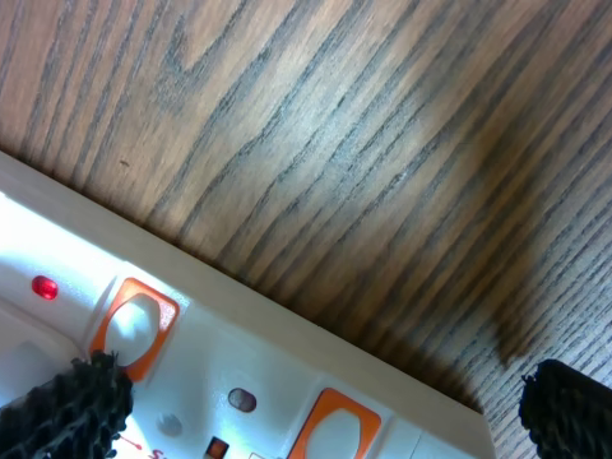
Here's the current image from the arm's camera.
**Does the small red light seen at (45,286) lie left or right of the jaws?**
left

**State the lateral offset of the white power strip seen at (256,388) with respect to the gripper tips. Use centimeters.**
1.7 centimeters left

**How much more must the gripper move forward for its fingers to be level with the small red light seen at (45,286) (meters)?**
about 0.011 meters

